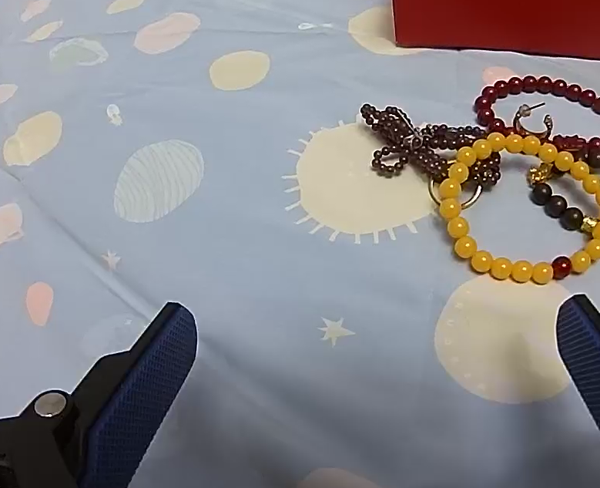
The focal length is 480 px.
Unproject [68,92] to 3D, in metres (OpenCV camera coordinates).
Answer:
(-0.152, -0.089, 0.268)

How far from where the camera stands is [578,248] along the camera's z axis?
15.0 centimetres

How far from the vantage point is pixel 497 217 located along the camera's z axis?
0.17m

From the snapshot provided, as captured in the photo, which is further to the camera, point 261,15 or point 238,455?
point 261,15

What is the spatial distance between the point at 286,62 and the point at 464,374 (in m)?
0.18

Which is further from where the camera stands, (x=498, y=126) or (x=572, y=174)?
(x=498, y=126)

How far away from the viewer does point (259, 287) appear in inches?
6.68

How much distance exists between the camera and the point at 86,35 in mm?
310

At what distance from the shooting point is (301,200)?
0.613 ft

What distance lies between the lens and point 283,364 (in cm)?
15.2

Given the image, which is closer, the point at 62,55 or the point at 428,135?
the point at 428,135

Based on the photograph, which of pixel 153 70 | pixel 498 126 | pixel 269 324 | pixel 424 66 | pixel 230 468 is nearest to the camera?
pixel 230 468

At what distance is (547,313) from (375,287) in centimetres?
5.9

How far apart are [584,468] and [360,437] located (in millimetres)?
69

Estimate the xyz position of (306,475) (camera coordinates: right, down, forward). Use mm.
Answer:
(0, 70, 131)

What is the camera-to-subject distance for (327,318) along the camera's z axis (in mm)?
158

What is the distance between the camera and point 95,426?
0.247 ft

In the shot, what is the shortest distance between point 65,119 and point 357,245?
0.638ft

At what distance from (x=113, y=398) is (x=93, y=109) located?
0.21 metres

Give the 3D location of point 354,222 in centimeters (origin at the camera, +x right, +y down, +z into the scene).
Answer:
(2.0, -0.8, 17.6)

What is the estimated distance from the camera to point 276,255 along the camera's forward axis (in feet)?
0.58

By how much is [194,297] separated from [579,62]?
214 millimetres

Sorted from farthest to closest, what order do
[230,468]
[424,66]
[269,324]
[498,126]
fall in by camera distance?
[424,66] > [498,126] > [269,324] > [230,468]
